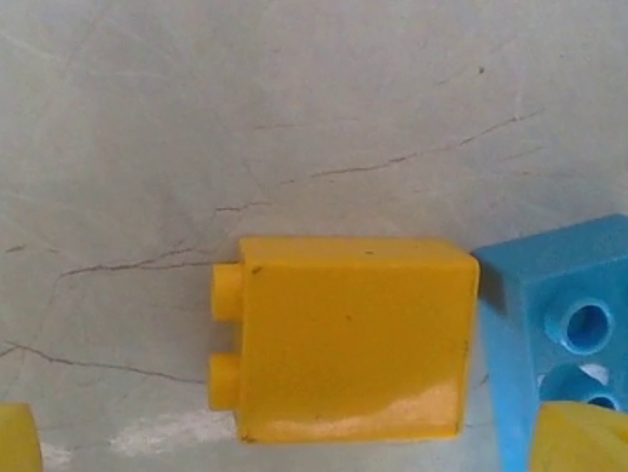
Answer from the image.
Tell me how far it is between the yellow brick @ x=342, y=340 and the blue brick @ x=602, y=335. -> Approximately 0.041 m
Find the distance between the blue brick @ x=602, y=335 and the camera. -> Approximately 0.111 m
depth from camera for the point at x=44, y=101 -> Approximately 0.107 m
